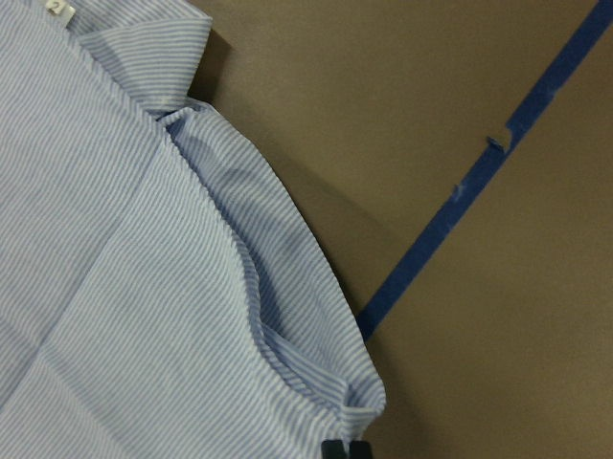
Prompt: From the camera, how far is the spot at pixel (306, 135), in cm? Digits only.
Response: 21.1

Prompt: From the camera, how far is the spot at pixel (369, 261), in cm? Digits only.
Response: 20.5

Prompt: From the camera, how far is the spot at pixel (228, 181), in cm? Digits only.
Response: 21.5

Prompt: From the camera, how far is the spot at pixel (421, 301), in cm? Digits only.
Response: 20.2

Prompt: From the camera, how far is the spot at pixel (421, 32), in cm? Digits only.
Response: 20.3

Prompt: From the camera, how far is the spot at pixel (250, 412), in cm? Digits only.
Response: 24.1

